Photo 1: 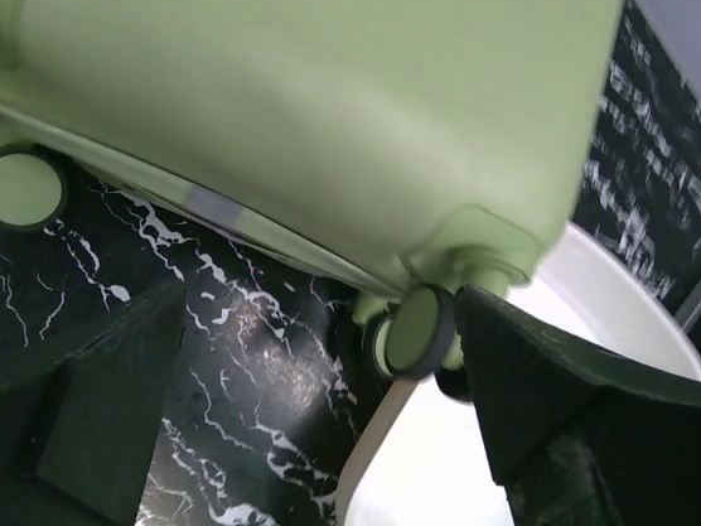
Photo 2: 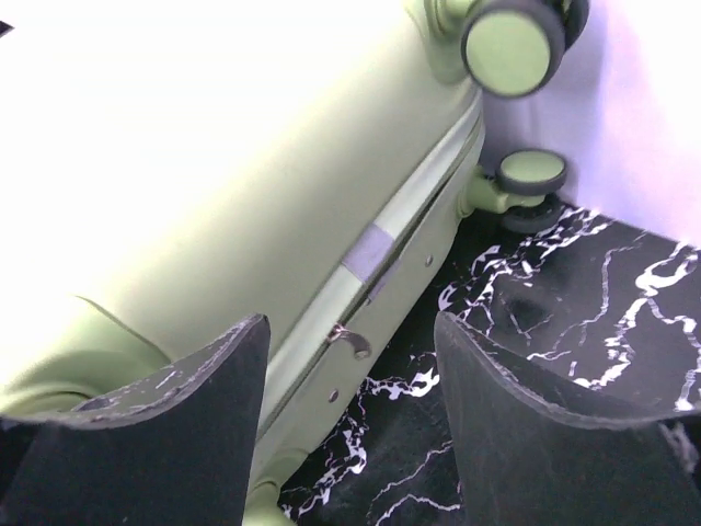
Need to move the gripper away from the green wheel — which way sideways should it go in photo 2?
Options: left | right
left
